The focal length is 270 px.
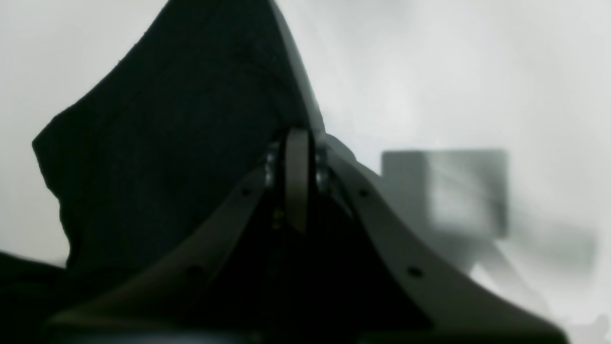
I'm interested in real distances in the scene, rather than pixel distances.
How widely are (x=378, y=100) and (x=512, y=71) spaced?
0.157 ft

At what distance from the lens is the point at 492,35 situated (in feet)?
0.326

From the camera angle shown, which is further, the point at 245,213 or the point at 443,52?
the point at 443,52

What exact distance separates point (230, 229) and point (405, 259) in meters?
0.043

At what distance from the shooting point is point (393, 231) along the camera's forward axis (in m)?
0.069

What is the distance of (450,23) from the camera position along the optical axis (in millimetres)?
103

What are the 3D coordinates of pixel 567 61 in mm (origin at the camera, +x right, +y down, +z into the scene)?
(90, -38, 93)

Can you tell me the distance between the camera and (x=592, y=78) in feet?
0.297

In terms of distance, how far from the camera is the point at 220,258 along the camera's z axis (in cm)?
6.0

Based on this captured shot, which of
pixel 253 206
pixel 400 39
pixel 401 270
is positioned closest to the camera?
pixel 401 270

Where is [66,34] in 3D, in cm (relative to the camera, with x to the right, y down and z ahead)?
(-15.1, -8.7, 16.8)

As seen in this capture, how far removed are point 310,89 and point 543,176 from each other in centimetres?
9.7

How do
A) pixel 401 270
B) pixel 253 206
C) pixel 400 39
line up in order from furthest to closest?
pixel 400 39 → pixel 253 206 → pixel 401 270

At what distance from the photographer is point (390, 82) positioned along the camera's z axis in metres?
0.114

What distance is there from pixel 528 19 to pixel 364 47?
5.8cm

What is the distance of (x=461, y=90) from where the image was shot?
105 millimetres

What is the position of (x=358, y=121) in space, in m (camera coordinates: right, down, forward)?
(0.024, -0.022, 0.121)

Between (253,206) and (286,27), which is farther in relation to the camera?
(286,27)

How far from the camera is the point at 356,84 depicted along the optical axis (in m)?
0.119

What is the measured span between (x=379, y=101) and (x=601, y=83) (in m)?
0.073

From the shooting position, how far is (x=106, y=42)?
0.158 m

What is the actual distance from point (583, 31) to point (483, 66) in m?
0.031
